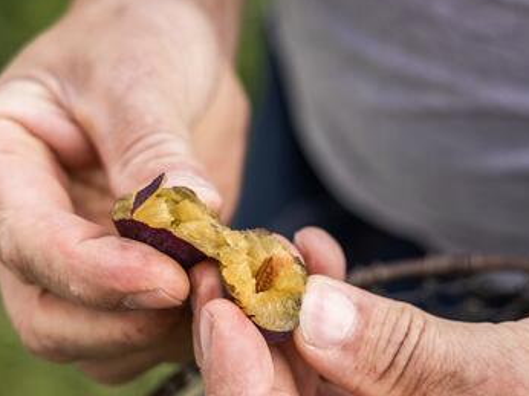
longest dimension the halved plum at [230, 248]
Approximately 6.0 cm.
